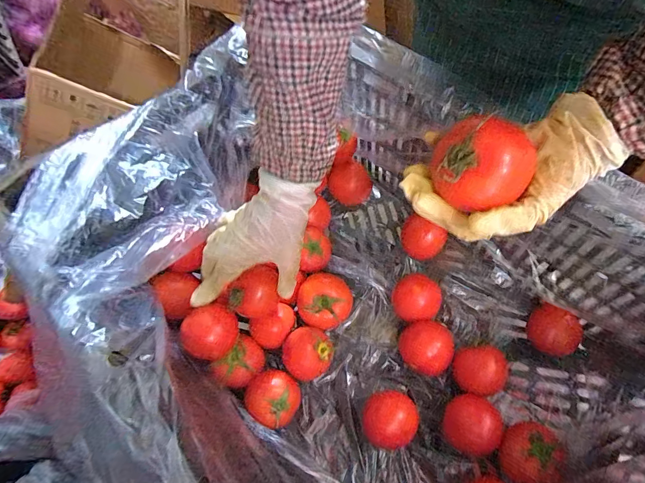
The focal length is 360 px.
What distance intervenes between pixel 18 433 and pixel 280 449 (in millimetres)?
348

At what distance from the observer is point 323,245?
1.695ft

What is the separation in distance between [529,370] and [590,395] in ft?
0.229

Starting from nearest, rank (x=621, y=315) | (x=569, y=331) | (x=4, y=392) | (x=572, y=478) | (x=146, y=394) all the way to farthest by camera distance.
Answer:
(x=146, y=394)
(x=572, y=478)
(x=621, y=315)
(x=569, y=331)
(x=4, y=392)

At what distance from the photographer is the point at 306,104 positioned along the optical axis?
328 millimetres

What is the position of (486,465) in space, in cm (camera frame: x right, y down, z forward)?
(18.8, 25.5, 39.5)

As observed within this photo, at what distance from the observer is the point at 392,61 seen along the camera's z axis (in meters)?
0.390

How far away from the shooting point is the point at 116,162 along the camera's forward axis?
0.404 meters

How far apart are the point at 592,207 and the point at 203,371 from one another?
1.432ft

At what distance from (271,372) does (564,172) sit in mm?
371

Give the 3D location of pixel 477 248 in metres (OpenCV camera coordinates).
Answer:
(0.216, 0.010, 0.481)

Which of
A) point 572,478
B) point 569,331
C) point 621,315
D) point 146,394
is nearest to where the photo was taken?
point 146,394

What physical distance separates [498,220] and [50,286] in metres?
0.370

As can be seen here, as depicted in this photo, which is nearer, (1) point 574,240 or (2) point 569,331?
(1) point 574,240

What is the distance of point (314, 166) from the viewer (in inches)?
14.11

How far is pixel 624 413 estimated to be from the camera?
32.7cm

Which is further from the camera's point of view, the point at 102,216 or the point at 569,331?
the point at 569,331

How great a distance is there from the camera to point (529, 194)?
0.819 ft

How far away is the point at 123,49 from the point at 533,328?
821 millimetres

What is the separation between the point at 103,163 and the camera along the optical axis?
0.392 m

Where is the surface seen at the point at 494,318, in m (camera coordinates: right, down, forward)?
(0.228, 0.102, 0.454)

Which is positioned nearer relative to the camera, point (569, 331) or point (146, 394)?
point (146, 394)

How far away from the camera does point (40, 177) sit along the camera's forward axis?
0.381 m
